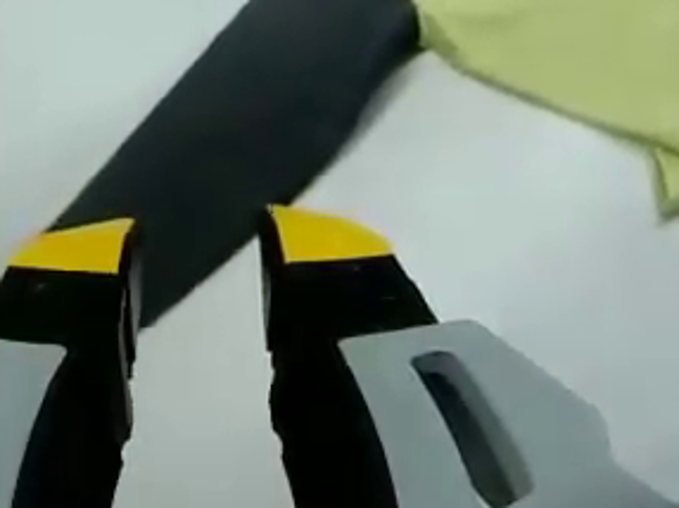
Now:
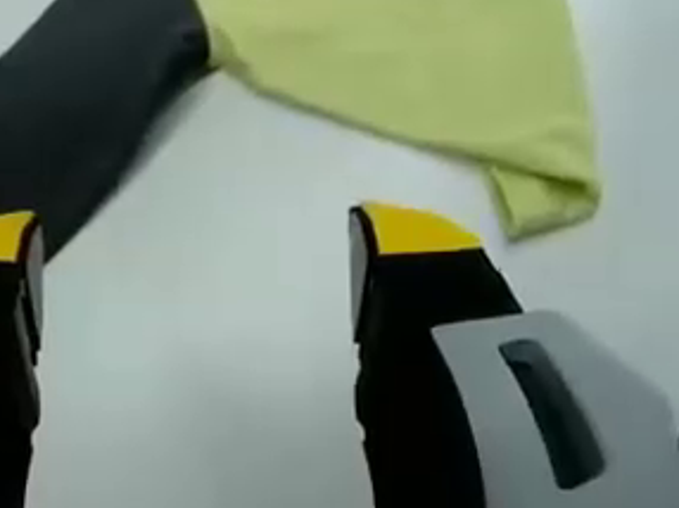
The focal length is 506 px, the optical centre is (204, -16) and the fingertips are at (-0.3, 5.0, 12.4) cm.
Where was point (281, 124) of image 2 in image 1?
[483, 102]
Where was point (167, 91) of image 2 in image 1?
[382, 68]
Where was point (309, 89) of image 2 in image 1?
[507, 70]
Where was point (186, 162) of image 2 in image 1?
[400, 135]
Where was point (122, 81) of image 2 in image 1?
[340, 58]
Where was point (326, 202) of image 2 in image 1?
[518, 176]
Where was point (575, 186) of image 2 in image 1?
out of view
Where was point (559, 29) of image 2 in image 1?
out of view
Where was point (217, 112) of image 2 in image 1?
[428, 89]
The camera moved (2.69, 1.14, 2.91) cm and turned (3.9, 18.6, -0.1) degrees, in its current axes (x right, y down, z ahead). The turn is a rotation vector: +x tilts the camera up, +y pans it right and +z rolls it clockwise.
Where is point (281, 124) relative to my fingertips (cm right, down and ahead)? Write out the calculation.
Match in image 1: (483, 102)
Lens distortion: too large to triangulate
Depth by eye ≈ 22.2 cm
Right of the camera ≈ 3.5 cm
Down from the camera ≈ 6.4 cm
From the fingertips = (right, down, depth) - fingertips = (3.5, 6.4, 22.2) - (-0.3, 5.0, 12.4) = (3.8, 1.4, 9.8) cm
Between the fingers? no
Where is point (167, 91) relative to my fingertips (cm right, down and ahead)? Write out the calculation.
Match in image 1: (382, 68)
Lens distortion: too large to triangulate
Depth by eye ≈ 23.8 cm
Right of the camera = (x - centre x) * depth / focal length = (167 - 204) * 23.8 / 506 = -1.7 cm
Down from the camera = (y - centre y) * depth / focal length = (91 - (-16)) * 23.8 / 506 = 5.0 cm
From the fingertips = (right, down, depth) - fingertips = (-1.7, 5.0, 23.8) - (-0.3, 5.0, 12.4) = (-1.4, 0.0, 11.4) cm
Between the fingers? no
